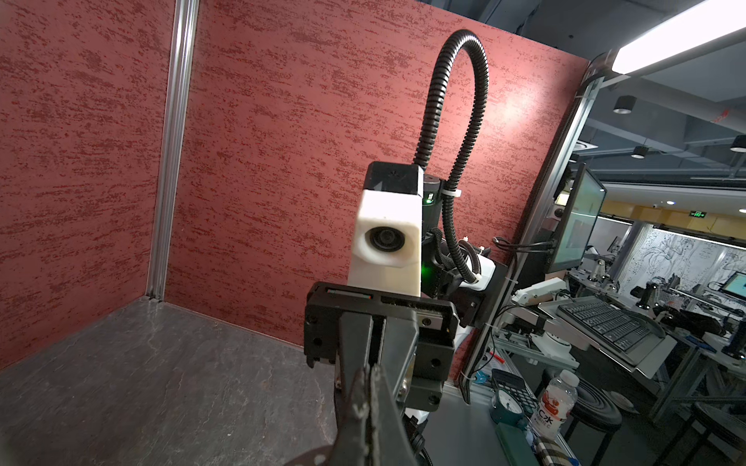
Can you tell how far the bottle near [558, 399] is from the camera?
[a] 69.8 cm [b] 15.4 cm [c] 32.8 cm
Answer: a
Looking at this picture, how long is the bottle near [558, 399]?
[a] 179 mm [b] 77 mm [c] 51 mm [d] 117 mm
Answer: a
